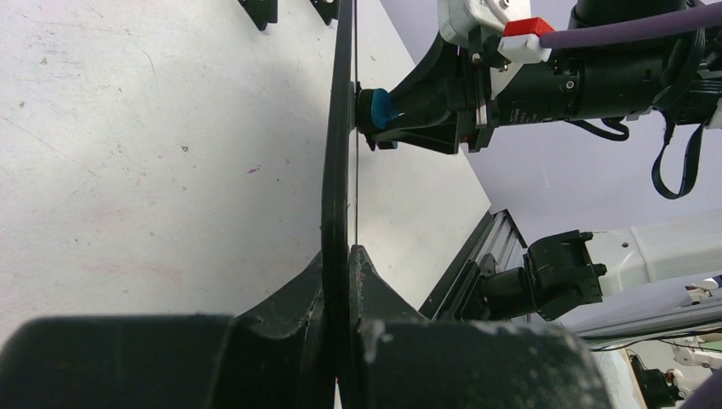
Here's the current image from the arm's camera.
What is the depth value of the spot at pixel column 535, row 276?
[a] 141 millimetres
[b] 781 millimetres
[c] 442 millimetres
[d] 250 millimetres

[c]

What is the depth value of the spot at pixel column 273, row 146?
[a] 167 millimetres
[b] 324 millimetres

[b]

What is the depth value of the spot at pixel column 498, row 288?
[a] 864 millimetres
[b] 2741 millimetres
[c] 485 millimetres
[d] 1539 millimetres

[c]

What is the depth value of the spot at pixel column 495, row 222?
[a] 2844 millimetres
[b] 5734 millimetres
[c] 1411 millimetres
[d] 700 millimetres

[d]

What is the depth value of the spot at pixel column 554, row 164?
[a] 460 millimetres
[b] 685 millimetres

[b]

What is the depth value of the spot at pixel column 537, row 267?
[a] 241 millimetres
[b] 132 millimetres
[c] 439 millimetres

[c]

